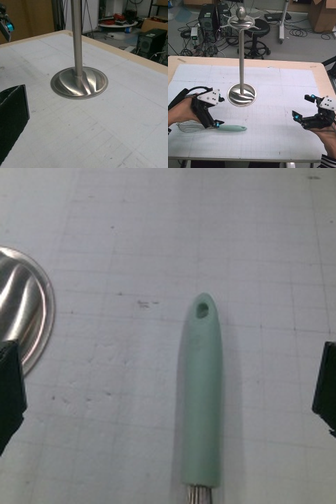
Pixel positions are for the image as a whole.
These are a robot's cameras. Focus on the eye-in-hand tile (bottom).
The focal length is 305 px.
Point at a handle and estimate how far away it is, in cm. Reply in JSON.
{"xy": [202, 392], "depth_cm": 18.4}
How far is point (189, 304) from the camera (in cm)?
23.4
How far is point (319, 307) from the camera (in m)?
0.224
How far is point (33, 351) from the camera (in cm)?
22.6
